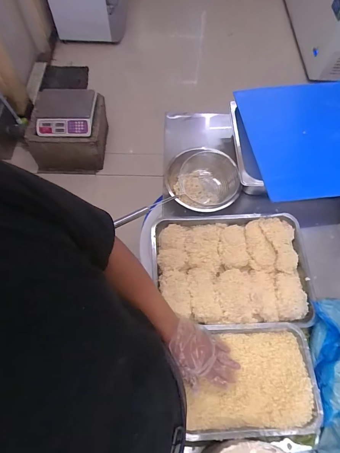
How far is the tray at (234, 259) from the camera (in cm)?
69.8
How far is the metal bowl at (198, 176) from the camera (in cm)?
80.8
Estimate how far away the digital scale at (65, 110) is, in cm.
171.1
